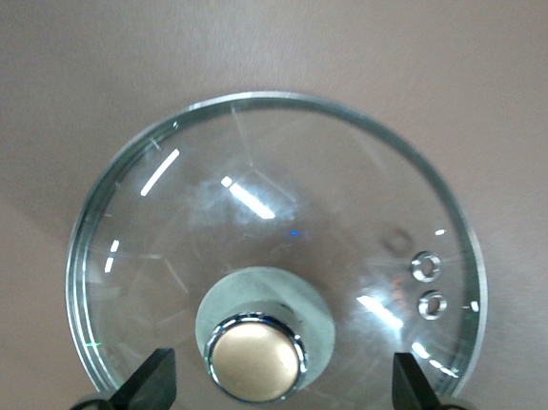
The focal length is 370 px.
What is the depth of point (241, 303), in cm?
17.3
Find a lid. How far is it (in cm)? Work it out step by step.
Location: (268, 237)
Edge pixels: (68, 274), (483, 274)
Apparent span = 483 − 68 = 415 px
True span ≈ 24.5 cm
Distance = focal length × true span / apparent span = 370 × 24.5 / 415 = 21.8 cm
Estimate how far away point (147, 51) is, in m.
0.194
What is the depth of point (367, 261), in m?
0.211
